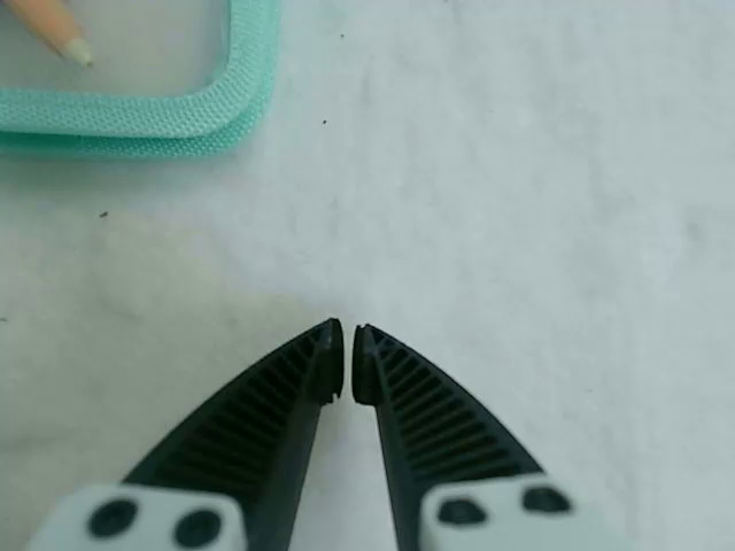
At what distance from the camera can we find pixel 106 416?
0.505 feet

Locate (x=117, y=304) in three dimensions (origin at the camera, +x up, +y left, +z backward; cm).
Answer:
(-0.9, 7.9, -15.7)

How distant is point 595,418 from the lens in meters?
0.161

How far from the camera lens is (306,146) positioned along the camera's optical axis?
165 mm

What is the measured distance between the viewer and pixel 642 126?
16.9 centimetres

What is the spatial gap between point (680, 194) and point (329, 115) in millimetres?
116

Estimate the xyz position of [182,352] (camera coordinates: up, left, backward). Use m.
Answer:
(-0.023, 0.060, -0.157)

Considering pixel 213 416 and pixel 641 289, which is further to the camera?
pixel 641 289

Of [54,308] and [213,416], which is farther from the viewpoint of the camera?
[54,308]

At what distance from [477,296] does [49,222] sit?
0.134 m

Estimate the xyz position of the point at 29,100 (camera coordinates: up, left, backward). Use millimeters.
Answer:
(49, 98, -144)

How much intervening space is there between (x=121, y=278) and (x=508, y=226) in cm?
12.1

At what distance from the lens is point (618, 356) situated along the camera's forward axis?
16.3cm

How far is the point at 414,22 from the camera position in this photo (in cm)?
16.9

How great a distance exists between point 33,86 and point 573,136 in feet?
0.557

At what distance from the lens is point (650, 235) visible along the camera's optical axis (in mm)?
166

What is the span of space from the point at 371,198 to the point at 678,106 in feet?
0.343

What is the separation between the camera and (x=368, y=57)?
0.168 meters

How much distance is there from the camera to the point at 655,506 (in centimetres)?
15.8

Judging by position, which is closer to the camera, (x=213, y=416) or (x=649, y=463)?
(x=213, y=416)
